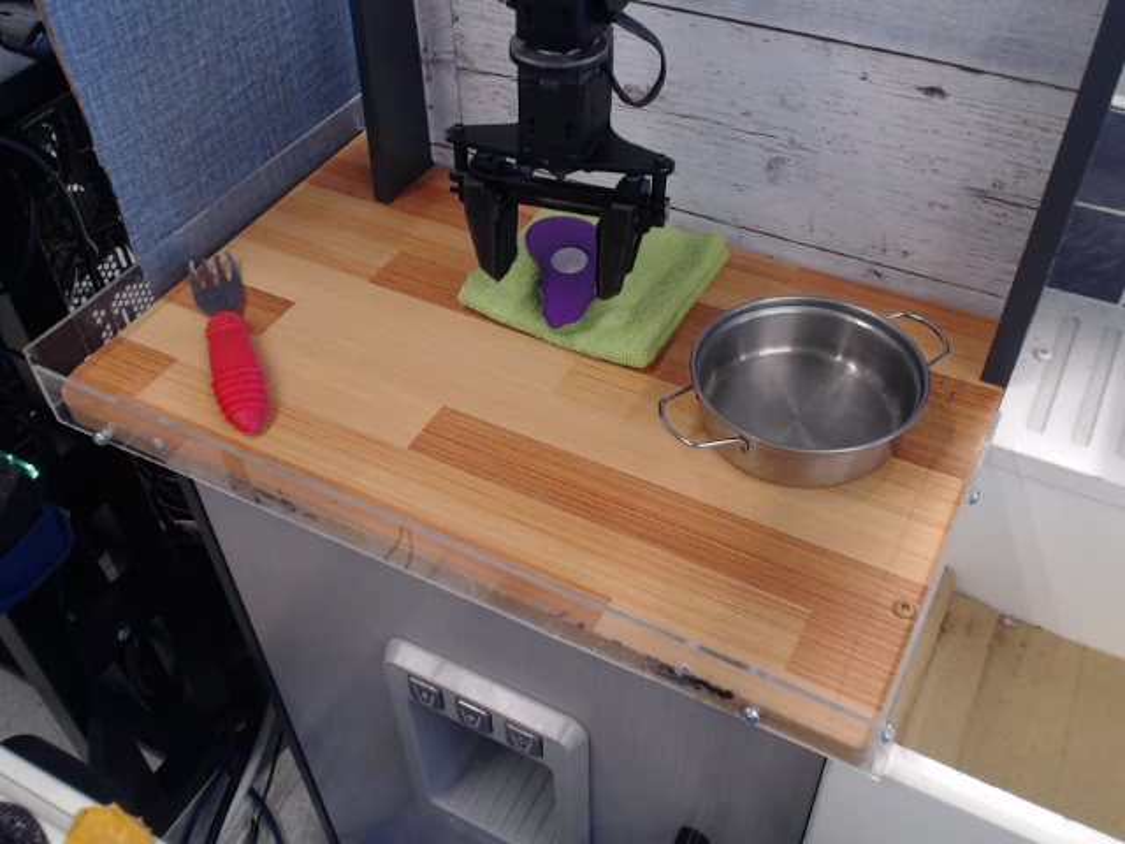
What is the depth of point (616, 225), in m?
0.461
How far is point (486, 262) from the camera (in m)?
0.498
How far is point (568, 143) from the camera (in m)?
0.447
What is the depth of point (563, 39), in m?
0.419
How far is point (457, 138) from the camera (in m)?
0.468
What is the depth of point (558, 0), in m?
0.410
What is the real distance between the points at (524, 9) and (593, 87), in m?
0.045
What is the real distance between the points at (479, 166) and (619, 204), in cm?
6.8
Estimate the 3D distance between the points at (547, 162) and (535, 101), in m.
0.026
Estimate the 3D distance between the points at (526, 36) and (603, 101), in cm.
5.5
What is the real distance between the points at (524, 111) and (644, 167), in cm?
5.5
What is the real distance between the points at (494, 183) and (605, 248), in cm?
5.7
